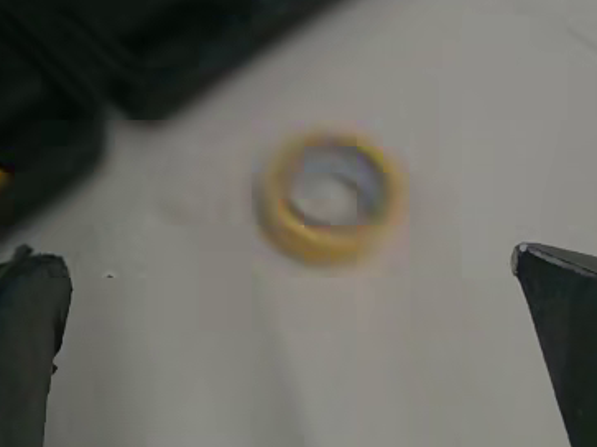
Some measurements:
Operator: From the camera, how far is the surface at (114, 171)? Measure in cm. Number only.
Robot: 22.0
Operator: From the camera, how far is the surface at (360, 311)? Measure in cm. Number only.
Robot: 20.5
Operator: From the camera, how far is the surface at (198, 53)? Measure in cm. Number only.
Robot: 23.0
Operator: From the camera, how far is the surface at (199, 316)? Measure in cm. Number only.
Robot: 19.9
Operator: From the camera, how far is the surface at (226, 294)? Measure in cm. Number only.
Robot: 20.4
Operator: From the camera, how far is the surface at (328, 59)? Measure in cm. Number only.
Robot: 25.2
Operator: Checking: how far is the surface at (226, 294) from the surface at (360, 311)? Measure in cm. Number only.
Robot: 4.2
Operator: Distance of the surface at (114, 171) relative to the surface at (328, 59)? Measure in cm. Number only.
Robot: 9.4
